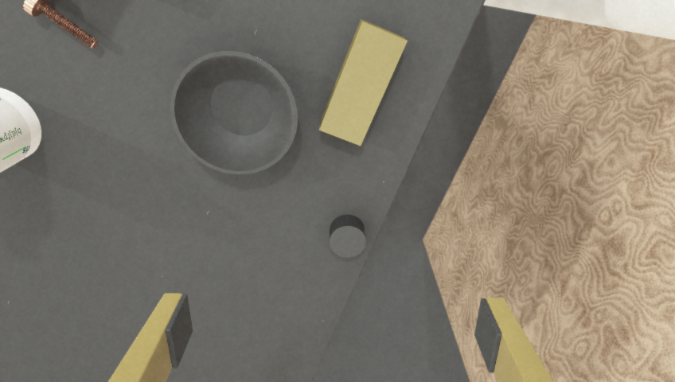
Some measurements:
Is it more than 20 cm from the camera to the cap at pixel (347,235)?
Yes.

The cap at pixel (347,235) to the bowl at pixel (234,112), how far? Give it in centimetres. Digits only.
14.3

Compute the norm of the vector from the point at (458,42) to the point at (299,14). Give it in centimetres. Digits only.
12.5

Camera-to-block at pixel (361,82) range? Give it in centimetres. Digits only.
34.8

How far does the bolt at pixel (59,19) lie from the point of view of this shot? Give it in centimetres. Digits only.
33.6

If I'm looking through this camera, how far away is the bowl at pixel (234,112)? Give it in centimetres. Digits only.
37.5

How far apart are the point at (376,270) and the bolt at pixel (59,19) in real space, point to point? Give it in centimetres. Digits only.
114.3

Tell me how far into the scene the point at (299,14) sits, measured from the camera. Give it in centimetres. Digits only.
34.8

